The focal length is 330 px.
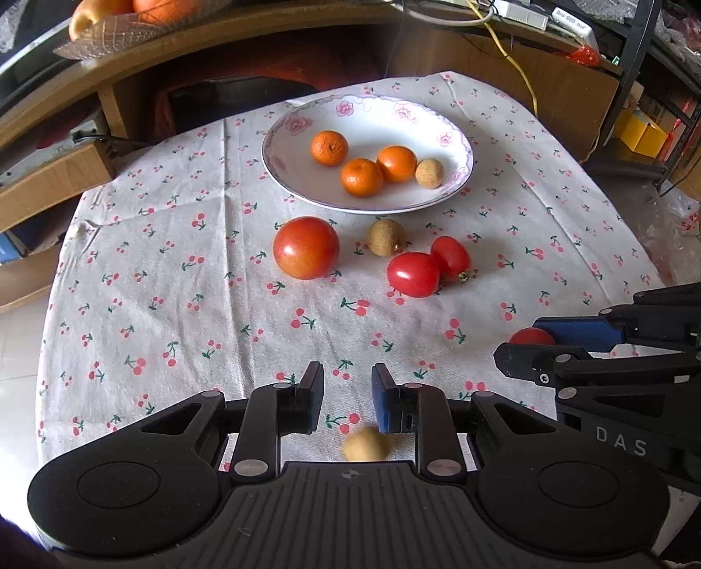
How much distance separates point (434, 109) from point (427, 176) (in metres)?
0.17

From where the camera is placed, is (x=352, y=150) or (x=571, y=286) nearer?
(x=571, y=286)

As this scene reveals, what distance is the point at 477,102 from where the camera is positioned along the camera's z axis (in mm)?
352

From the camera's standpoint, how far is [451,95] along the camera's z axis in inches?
13.80

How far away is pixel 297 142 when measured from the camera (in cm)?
28.7

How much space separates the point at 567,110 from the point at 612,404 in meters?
0.60

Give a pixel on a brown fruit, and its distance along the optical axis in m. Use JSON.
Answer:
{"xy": [386, 236], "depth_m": 0.219}

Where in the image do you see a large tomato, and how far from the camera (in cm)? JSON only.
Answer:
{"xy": [306, 247], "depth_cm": 20.0}

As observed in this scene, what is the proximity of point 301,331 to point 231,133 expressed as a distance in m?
0.26

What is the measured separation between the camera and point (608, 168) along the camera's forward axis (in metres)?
0.64

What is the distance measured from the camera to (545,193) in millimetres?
281

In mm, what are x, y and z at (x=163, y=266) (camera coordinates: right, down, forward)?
(-148, -23, 230)

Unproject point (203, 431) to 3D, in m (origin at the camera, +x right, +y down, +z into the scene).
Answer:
(-0.038, 0.035, 0.073)

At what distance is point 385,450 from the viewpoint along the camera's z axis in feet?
0.53

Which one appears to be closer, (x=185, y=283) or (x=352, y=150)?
(x=185, y=283)

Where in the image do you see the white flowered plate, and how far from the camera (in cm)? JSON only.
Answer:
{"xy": [298, 171], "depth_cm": 26.8}

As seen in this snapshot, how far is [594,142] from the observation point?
50.4 centimetres

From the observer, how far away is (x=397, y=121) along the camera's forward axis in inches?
12.13

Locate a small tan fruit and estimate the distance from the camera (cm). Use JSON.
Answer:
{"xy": [366, 444], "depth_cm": 16.2}

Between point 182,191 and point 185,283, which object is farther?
point 182,191

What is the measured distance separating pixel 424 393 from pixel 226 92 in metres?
0.46
